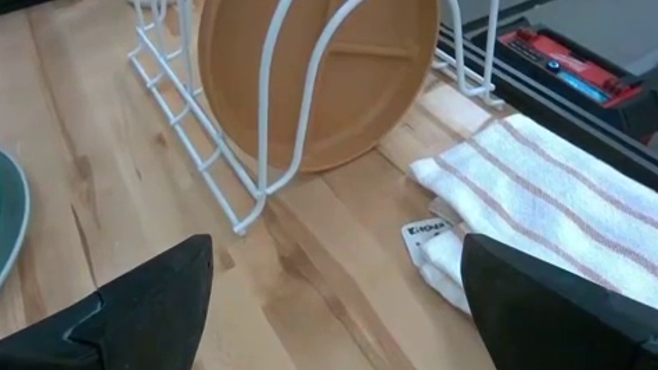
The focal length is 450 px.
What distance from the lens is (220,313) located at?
0.278m

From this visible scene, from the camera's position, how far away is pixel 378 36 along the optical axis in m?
0.319

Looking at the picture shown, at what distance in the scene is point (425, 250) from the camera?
0.290 m

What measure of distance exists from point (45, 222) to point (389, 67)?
285mm

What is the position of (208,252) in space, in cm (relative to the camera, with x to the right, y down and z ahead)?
(-2.7, 1.5, 10.1)

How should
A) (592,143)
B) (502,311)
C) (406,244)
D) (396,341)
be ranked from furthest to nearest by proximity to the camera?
(592,143)
(406,244)
(396,341)
(502,311)

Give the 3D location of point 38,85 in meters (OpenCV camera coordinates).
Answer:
(-0.306, -0.105, 0.457)

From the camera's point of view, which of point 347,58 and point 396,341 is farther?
point 347,58

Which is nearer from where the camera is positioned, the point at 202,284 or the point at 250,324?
the point at 202,284

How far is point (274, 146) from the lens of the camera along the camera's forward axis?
33.6cm

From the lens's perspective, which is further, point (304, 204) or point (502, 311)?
point (304, 204)

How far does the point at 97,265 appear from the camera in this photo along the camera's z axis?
0.997 ft

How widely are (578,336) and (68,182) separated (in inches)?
15.09

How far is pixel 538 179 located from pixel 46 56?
1.702 feet

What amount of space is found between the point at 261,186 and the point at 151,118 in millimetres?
174

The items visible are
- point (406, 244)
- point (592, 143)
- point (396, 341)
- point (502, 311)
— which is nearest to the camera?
point (502, 311)

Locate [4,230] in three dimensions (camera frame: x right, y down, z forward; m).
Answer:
(-0.223, 0.031, 0.299)

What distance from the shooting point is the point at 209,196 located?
34.4 cm

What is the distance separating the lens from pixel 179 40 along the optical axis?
499 mm

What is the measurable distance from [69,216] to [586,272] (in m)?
0.350

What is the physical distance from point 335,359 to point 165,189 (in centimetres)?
18.8

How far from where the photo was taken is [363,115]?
354 mm

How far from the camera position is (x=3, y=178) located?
0.318 meters
